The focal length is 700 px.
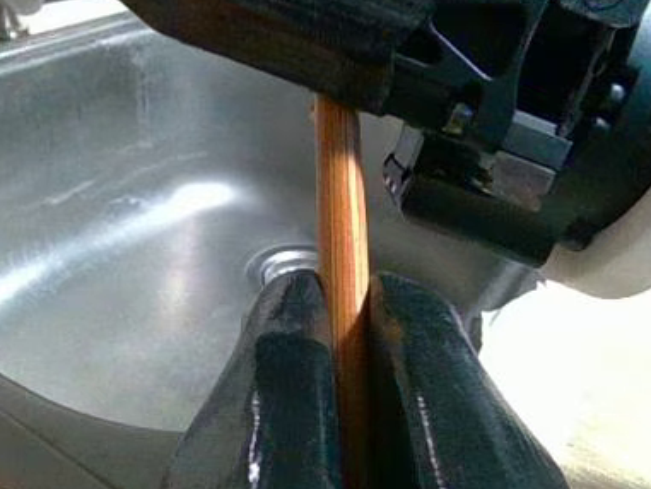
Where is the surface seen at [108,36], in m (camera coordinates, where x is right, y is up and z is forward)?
(-0.170, 0.163, 0.535)

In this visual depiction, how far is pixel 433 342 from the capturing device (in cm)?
7.5

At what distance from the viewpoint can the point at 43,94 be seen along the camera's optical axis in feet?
1.620

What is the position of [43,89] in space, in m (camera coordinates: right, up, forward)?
(-0.205, 0.112, 0.492)

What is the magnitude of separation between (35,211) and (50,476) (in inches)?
14.46

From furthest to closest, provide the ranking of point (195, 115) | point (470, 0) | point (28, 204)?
point (195, 115), point (28, 204), point (470, 0)

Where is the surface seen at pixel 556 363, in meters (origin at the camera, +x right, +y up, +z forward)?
(0.085, -0.044, 0.261)

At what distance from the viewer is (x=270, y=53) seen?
0.097m

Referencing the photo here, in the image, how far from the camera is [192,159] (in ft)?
2.158

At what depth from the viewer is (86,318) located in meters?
0.516

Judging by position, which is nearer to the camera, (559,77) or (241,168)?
(559,77)

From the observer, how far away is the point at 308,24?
92 millimetres

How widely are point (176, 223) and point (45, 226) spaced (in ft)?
0.437

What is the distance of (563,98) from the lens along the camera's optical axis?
0.104m

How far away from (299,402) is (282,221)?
61.0 cm

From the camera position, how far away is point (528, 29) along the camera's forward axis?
0.310 feet

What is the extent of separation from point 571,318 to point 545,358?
0.099 feet

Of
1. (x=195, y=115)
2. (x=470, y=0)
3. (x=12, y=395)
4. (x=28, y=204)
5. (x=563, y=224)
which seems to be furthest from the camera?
(x=195, y=115)

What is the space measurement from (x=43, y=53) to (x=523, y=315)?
15.20 inches

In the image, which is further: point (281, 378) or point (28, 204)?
point (28, 204)

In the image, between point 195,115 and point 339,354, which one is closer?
point 339,354

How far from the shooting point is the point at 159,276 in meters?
0.580
